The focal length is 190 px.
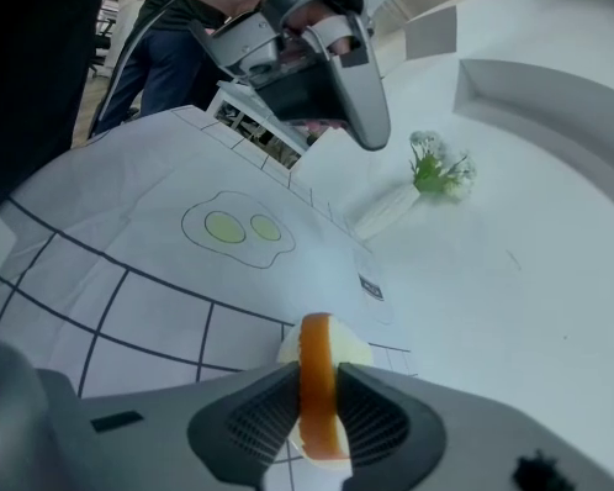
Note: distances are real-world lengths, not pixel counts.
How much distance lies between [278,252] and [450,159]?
45.4 cm

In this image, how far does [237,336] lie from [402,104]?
2.693 feet

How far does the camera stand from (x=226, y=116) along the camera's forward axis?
2.098 metres

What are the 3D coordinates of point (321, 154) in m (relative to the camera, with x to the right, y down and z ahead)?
(0.057, -0.393, 0.773)

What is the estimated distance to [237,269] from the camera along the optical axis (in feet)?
0.590

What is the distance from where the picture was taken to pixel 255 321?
15.6cm

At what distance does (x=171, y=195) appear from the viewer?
0.177 meters

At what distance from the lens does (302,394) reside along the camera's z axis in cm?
9.2

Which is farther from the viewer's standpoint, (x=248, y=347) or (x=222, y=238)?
(x=222, y=238)

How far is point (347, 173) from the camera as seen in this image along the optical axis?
2.380ft

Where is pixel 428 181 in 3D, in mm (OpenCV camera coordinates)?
(305, -170, 414)

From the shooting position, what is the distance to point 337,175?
73.2 centimetres

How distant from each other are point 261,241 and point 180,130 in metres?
0.245

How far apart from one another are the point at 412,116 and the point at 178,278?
833 millimetres

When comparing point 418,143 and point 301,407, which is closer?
point 301,407

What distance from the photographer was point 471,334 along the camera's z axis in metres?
0.248

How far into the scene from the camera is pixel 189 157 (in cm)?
23.5

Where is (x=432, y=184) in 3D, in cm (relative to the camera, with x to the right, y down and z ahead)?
(31.6, -16.5, 41.3)

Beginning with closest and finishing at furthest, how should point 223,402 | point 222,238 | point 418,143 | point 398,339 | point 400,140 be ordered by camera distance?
point 223,402 < point 222,238 < point 398,339 < point 418,143 < point 400,140

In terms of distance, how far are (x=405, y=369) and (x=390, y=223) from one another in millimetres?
379

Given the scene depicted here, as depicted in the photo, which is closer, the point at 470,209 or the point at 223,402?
the point at 223,402

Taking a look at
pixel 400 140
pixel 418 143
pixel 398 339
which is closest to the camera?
pixel 398 339

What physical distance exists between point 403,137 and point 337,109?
0.664 metres
